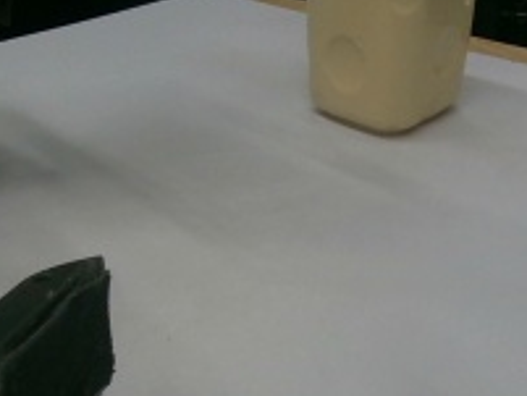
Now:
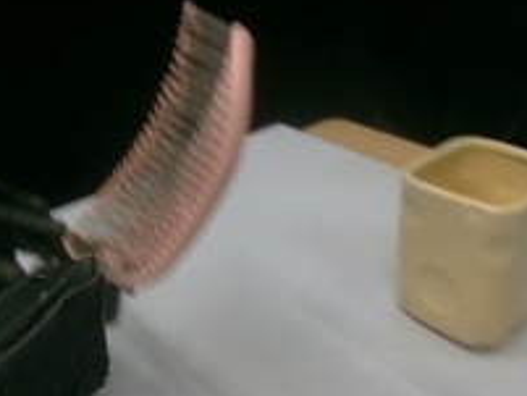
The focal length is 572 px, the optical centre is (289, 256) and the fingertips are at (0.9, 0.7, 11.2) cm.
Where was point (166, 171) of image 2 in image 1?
out of view
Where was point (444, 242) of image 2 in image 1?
[350, 1]
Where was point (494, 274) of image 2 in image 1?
[402, 26]
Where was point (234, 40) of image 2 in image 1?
out of view
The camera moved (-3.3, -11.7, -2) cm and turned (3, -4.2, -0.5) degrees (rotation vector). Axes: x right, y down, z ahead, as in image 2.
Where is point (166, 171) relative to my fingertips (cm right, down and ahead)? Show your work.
In image 1: out of view, so can't triangulate
Estimated depth ≈ 23.0 cm
Right of the camera = (x - centre x) * depth / focal length = (166 - 289) * 23.0 / 572 = -4.9 cm
Down from the camera = (y - centre y) * depth / focal length = (171 - 256) * 23.0 / 572 = -3.4 cm
Offset = (right, down, depth) - fingertips = (-4.9, -3.4, 23.0) - (0.9, 0.7, 11.2) = (-5.8, -4.1, 11.8) cm
Is that point where the fingertips would close? no
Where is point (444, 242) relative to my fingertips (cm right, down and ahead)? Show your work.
In image 1: (350, 1)
Lens distortion: small
Without the rotation = (350, 1) rotated by (-3, 4.2, 0.5) degrees = (393, 34)
Parallax in y = 34 - 242 = -208 px
Pixels from centre = 34 - 256 = -222 px
Depth = (focal length * move down - pixels from centre * move ahead) / parallax = (572 * (-11.7) - (-222) * (-2)) / (-208) = (-6692.4 - 444) / (-208) = -7136.4 / (-208) = 34.3 cm
Right of the camera = (x - centre x) * depth / focal length = (444 - 289) * 34.3 / 572 = 9.3 cm
Down from the camera = (y - centre y) * depth / focal length = (242 - 256) * 34.3 / 572 = -0.8 cm
Offset = (right, down, depth) - fingertips = (9.3, -0.8, 34.3) - (0.9, 0.7, 11.2) = (8.4, -1.5, 23.1) cm
Is that point where the fingertips would close? no
